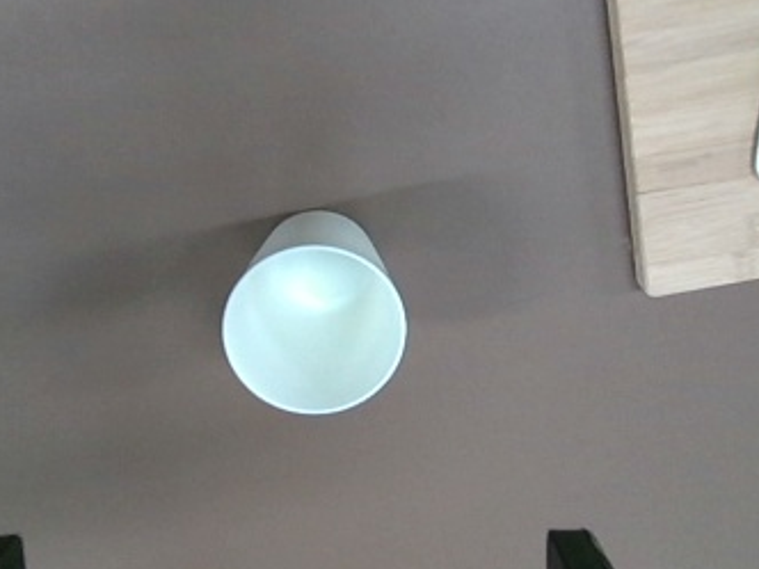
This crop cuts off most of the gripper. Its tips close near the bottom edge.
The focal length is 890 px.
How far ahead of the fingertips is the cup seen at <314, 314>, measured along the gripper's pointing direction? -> 282 millimeters in the pointing direction.
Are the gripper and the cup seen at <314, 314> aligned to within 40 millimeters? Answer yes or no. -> yes
